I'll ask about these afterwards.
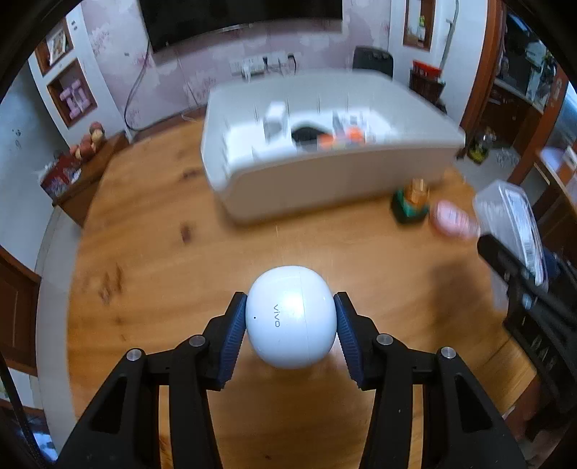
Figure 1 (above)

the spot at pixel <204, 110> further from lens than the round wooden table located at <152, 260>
yes

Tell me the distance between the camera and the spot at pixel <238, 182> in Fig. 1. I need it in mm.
171 mm

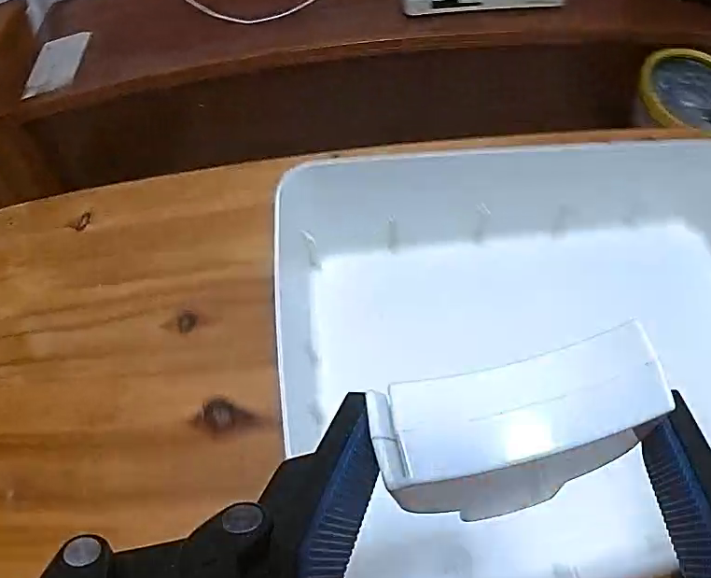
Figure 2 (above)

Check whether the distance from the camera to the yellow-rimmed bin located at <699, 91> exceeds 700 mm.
yes

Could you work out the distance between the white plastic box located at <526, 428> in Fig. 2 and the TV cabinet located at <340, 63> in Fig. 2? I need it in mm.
938 mm

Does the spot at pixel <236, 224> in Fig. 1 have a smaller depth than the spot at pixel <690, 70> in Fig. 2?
yes

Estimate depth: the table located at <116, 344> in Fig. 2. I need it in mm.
355 mm

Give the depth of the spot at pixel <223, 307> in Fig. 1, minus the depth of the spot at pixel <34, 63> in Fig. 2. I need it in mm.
-790 mm

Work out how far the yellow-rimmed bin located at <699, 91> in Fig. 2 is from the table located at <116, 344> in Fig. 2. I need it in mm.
1084 mm

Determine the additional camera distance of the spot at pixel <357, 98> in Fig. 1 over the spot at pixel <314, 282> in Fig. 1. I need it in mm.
227 mm

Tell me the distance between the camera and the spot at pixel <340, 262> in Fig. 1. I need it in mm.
201 mm

